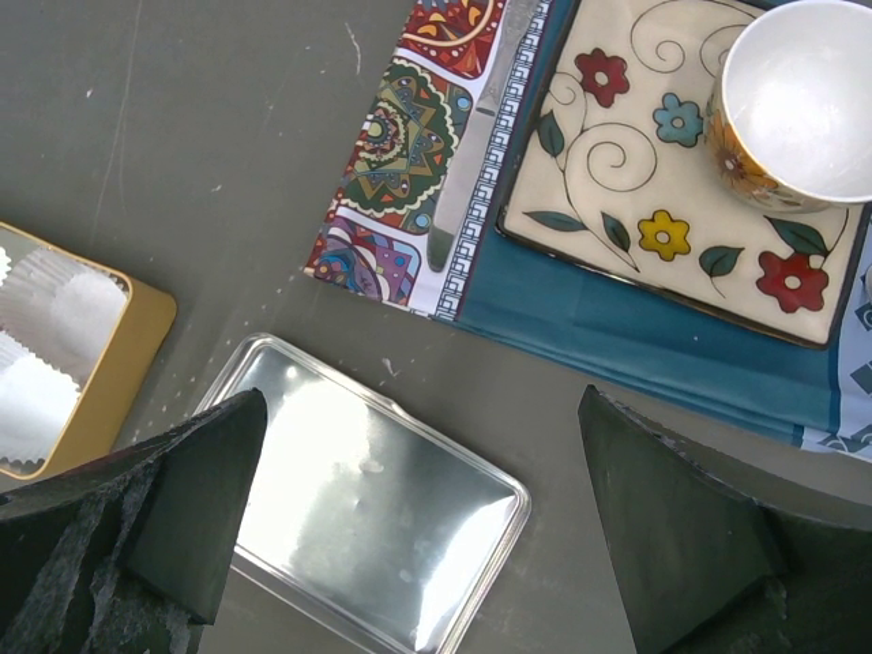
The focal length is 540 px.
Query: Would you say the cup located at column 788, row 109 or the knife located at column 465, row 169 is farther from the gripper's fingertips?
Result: cup
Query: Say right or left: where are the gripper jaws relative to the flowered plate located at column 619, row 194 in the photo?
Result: left
